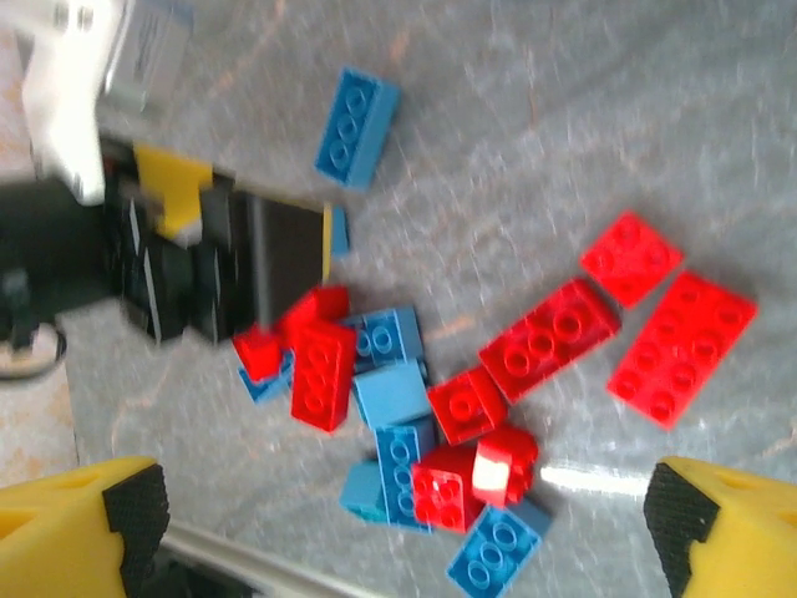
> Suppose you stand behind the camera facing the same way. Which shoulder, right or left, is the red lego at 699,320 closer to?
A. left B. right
B. right
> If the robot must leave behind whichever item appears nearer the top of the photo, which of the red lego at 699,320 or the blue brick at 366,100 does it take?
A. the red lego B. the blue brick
A. the red lego
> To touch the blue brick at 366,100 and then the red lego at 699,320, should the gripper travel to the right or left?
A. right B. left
A. right
